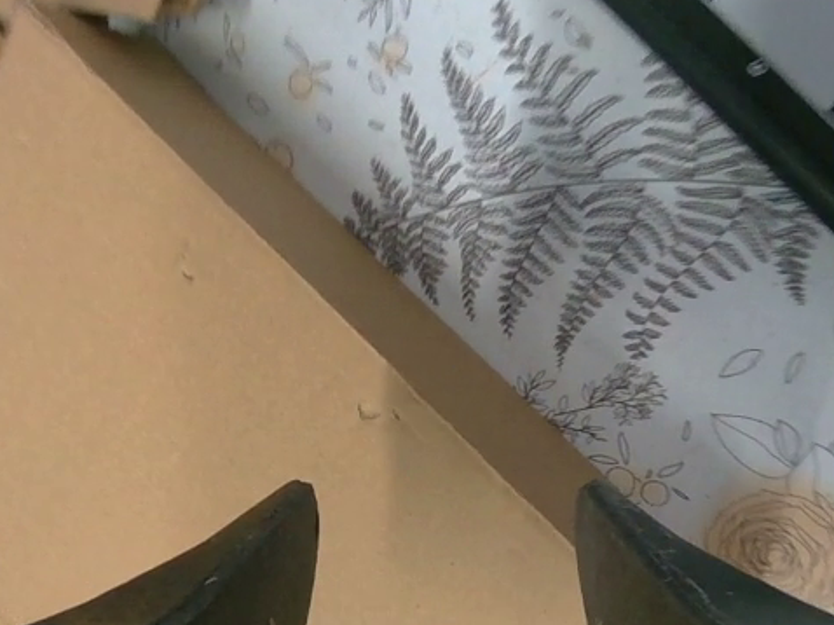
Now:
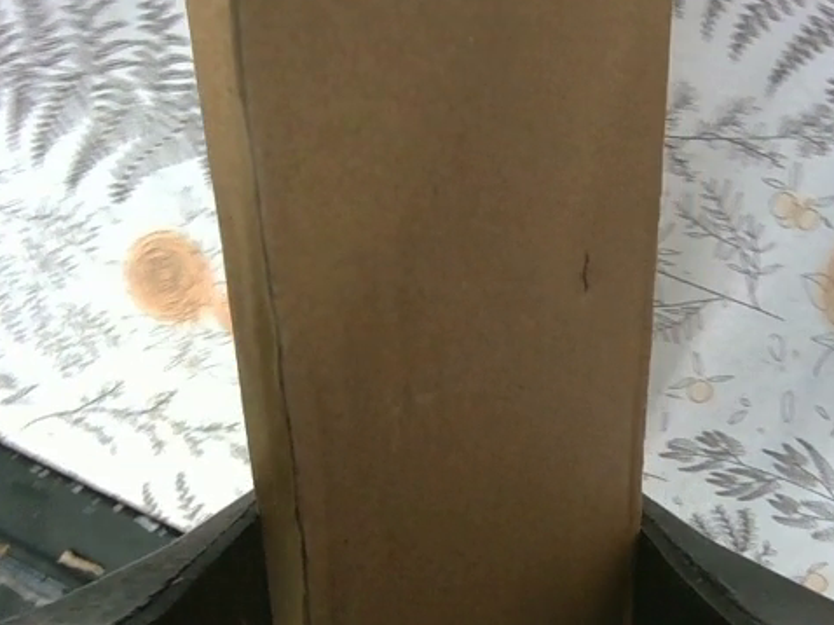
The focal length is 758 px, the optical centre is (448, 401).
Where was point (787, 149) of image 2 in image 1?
[603, 419]
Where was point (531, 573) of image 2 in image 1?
moved
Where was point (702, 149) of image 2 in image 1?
hidden
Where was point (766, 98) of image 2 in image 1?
[559, 369]
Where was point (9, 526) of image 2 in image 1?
out of view
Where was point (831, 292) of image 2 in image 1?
hidden
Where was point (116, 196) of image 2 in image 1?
hidden
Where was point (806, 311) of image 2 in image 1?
hidden
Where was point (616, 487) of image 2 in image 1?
moved
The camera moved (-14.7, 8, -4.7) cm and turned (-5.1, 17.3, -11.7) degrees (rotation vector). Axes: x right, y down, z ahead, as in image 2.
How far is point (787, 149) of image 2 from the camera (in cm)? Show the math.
Match in image 1: (603, 419)
Lens distortion: small
Corrected for the turn = (603, 419) rotated by (5.1, -17.3, 11.7) degrees = (373, 359)
Parallax in x = 373 - 787 = -414 px
Pixels from centre = 373 - 448 = -75 px
Depth = (focal length · move right - pixels from centre · move ahead) / parallax = (758 · (-14.7) - (-75) · (-4.7)) / (-414) = (-11142.6 - 352.5) / (-414) = -11495.1 / (-414) = 27.8 cm
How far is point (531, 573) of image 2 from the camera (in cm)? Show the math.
Match in image 1: it moved, so can't triangulate
Estimated depth ≈ 10.9 cm
